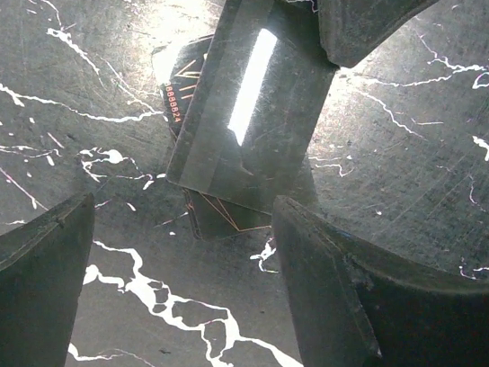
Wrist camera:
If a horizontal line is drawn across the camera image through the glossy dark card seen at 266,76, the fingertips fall below it.
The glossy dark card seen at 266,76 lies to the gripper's right.
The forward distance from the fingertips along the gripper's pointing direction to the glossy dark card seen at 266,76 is 0.05 m.
